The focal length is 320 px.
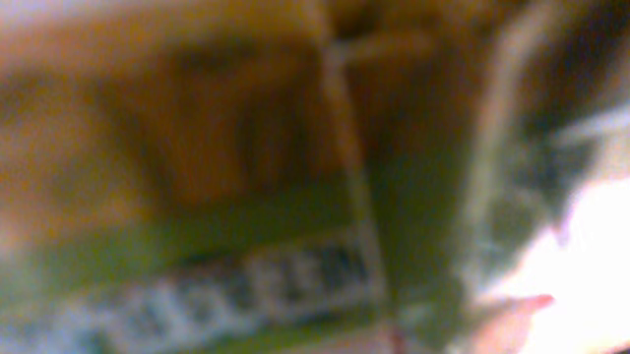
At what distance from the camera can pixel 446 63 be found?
0.080 m

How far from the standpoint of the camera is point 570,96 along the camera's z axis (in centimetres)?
10.6

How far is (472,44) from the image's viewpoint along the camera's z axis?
0.282 feet

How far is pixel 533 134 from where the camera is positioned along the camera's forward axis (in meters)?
0.107

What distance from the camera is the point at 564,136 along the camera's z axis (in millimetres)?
111
